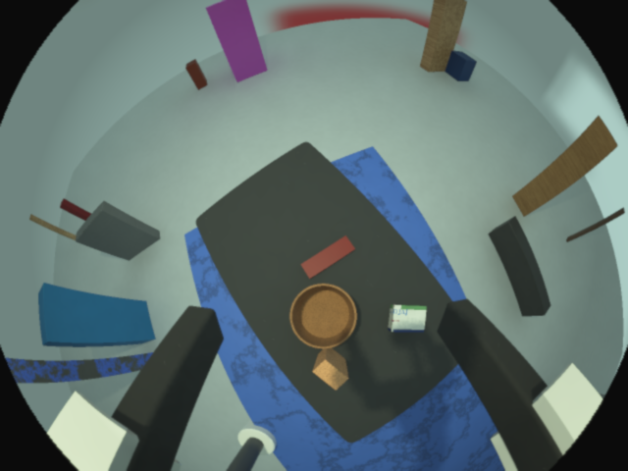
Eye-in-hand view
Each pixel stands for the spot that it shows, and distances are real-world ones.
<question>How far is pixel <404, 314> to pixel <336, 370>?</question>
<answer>17.2 cm</answer>
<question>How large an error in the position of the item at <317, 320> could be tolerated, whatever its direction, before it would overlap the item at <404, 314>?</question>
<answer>7.5 cm</answer>
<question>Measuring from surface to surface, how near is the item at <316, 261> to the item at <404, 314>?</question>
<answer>13.7 cm</answer>
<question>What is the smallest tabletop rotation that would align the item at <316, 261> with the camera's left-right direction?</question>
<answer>32°</answer>
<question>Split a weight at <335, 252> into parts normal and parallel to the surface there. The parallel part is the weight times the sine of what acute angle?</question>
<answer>0°</answer>
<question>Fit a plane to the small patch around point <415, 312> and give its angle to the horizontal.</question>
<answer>0°</answer>
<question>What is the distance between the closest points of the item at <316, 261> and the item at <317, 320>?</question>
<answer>2.6 cm</answer>
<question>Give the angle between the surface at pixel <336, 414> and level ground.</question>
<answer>0°</answer>
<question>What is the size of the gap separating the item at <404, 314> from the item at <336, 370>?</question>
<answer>10.3 cm</answer>
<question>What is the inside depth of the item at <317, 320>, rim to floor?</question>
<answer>5.7 cm</answer>
